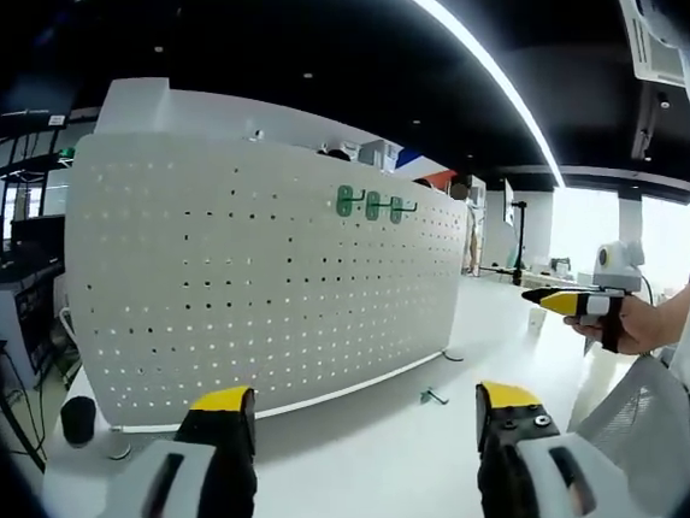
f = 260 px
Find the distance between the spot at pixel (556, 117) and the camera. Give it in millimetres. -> That's 2108 millimetres.
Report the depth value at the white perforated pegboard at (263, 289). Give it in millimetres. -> I'd estimate 300 millimetres.
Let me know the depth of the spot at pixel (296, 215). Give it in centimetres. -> That's 31.3 centimetres.
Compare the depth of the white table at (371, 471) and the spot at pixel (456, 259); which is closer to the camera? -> The white table at (371, 471) is in front.
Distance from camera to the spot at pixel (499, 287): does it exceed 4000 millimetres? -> no
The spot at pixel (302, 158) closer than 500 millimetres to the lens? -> yes
